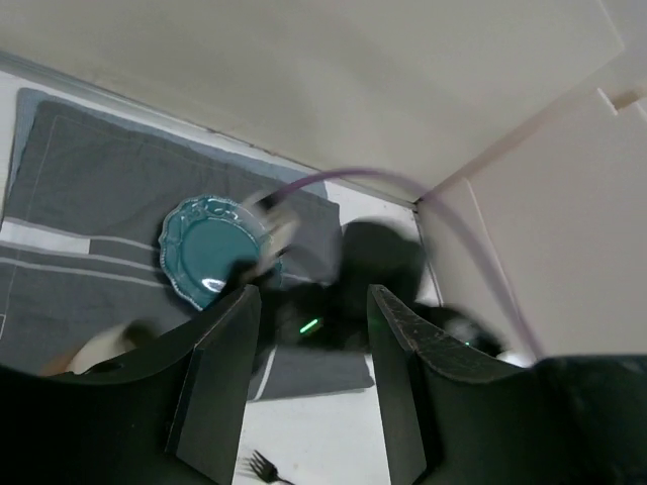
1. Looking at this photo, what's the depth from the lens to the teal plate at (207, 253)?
59.5 centimetres or so.
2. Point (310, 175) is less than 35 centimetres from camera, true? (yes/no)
no
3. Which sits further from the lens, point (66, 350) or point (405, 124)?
Point (405, 124), by depth.
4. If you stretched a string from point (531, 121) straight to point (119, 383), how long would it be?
Close to 102.1 centimetres.
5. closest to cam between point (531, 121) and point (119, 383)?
It's point (119, 383).
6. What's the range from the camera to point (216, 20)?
Roughly 55.7 centimetres from the viewpoint.
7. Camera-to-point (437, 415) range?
Roughly 6.0 centimetres from the viewpoint.
